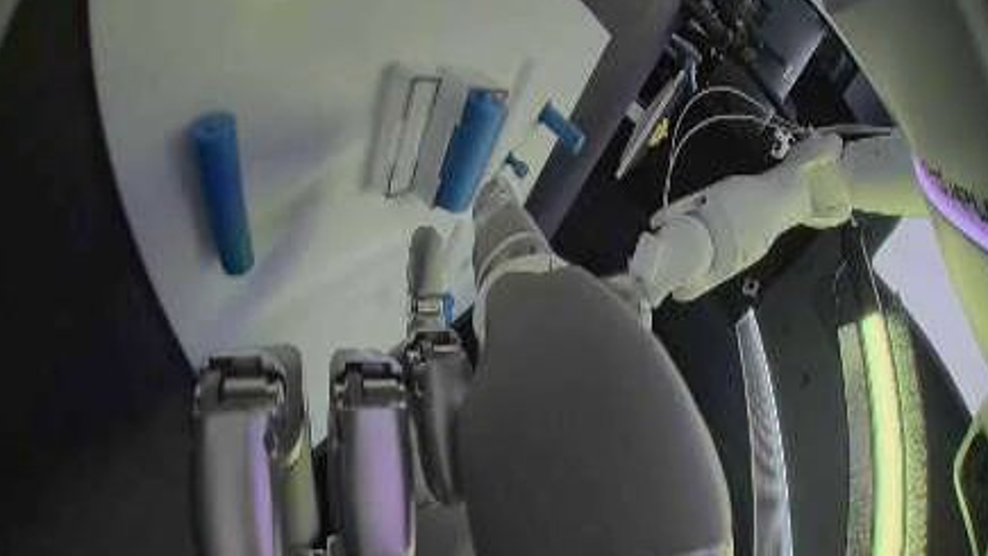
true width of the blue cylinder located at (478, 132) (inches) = 1
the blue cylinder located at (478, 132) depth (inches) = 6
